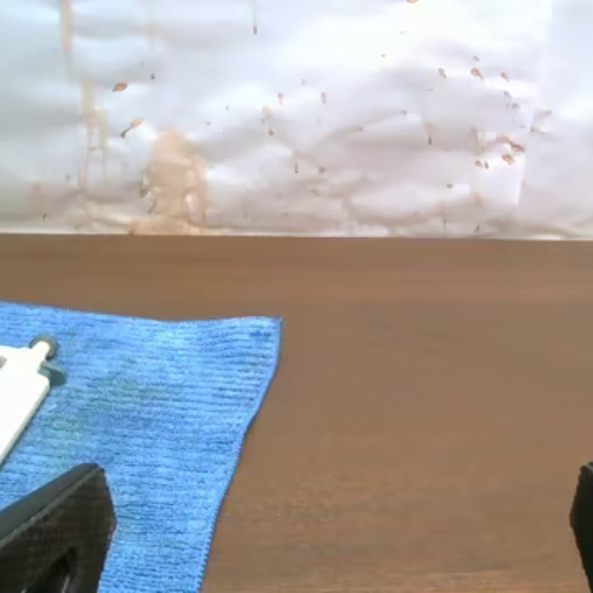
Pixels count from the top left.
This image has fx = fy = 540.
> Work out how far left or right the blue cloth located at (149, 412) is from the claw. Report lengths in millimetres. Spell it out.
left by one hundred twenty-nine millimetres
